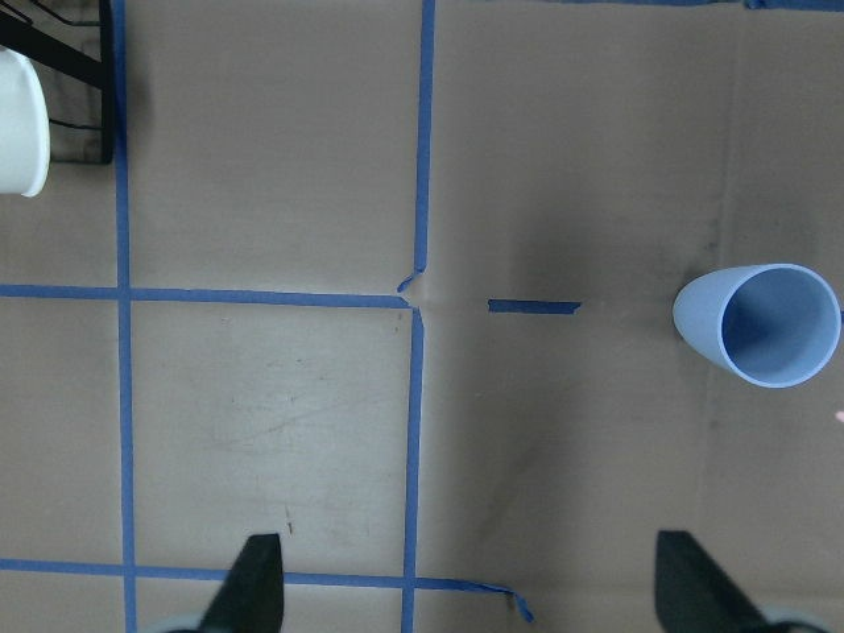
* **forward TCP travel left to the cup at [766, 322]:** 29.7 centimetres
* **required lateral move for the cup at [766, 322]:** right
